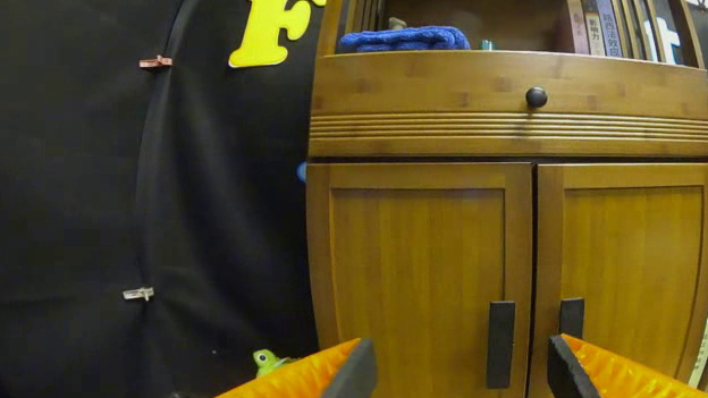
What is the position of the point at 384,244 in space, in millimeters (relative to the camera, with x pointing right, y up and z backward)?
(34, -60, -421)

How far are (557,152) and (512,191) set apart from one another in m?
0.074

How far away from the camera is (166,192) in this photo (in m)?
0.899

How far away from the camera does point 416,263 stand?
413mm

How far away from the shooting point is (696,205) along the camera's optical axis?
30.0cm

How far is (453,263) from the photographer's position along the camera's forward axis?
40.1cm

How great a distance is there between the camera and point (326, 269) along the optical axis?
0.434 m

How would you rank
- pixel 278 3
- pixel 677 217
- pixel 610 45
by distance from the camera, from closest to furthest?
1. pixel 677 217
2. pixel 610 45
3. pixel 278 3

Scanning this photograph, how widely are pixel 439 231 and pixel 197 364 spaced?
90.6 centimetres

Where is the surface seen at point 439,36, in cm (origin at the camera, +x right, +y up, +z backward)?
(10.8, 25.7, -45.1)

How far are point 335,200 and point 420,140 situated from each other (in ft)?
0.419

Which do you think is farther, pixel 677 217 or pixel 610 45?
pixel 610 45

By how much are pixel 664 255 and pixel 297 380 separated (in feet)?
1.429

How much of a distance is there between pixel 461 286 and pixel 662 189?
11.03 inches

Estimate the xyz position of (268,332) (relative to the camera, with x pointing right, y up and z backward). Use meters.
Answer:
(-0.249, -0.399, -0.902)

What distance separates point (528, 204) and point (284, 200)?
24.46 inches

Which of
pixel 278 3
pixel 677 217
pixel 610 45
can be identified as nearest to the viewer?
pixel 677 217

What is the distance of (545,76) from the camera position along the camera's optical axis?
0.362m

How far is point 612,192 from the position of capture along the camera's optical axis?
0.336 meters

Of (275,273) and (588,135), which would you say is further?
(275,273)

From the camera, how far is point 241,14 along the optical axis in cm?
90.3

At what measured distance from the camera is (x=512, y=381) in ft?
1.264
